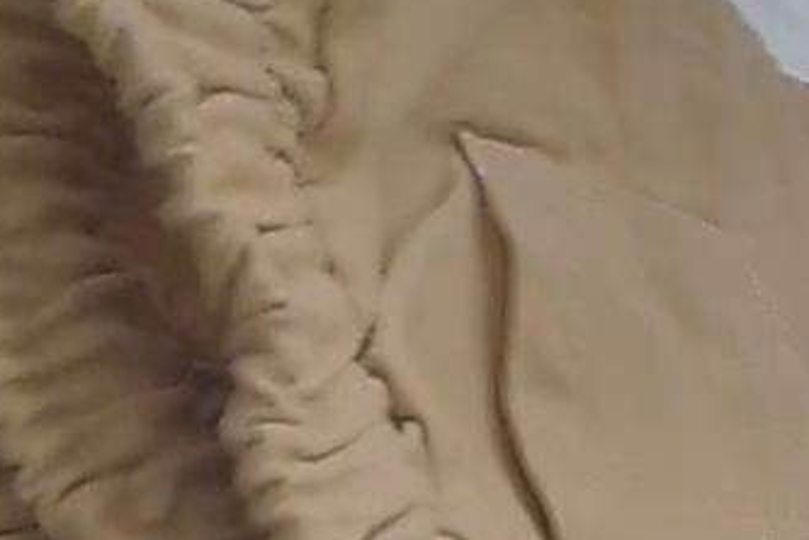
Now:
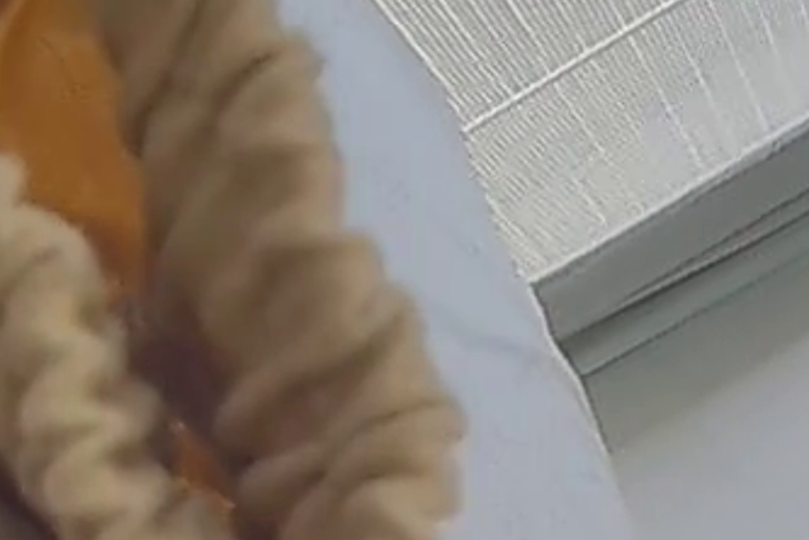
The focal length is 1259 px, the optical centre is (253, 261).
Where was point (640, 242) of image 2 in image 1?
out of view
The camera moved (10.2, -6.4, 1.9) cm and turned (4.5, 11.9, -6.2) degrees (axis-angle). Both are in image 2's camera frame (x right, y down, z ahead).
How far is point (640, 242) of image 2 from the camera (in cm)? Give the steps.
Match in image 1: out of view, so can't triangulate
Estimated depth ≈ 204.6 cm
